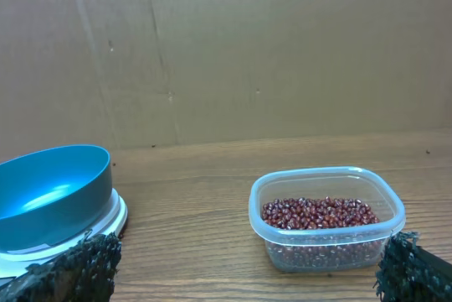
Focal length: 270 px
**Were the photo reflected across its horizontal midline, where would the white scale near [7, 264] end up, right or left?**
left

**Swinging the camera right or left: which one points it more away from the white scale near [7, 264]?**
right

